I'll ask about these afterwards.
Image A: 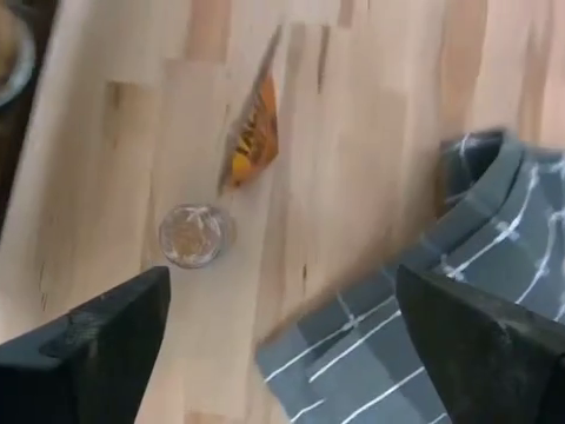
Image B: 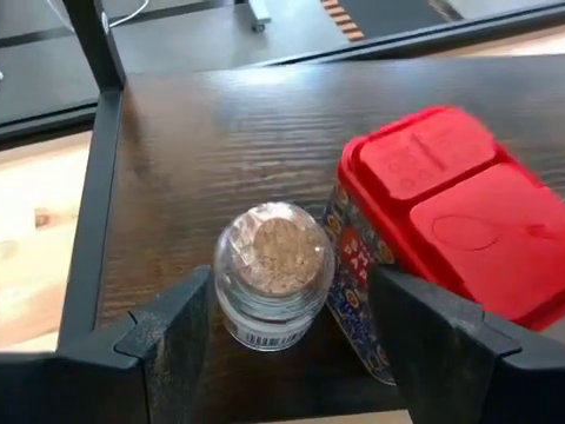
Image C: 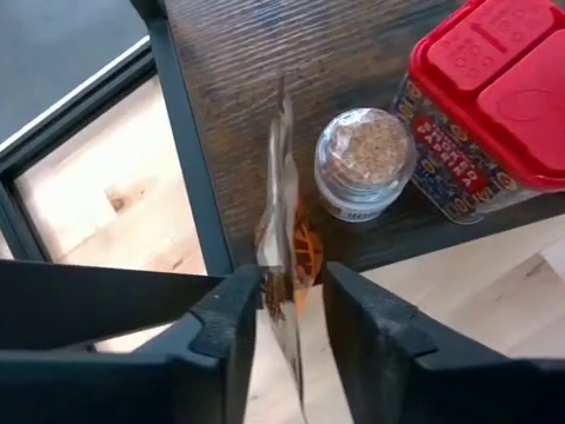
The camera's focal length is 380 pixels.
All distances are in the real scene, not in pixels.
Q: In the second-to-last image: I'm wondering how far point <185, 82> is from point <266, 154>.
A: 79 mm
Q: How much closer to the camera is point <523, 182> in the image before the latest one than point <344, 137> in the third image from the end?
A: 164 mm
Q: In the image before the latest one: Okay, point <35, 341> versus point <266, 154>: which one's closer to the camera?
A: point <266, 154>
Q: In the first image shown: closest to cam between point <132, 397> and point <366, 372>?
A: point <132, 397>
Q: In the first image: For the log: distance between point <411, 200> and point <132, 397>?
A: 232 mm
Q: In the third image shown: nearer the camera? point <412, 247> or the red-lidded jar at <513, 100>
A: the red-lidded jar at <513, 100>
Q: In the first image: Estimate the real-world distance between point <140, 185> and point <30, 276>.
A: 110 mm
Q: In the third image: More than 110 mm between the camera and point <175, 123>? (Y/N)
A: Y
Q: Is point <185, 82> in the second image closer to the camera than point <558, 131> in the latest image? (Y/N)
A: N
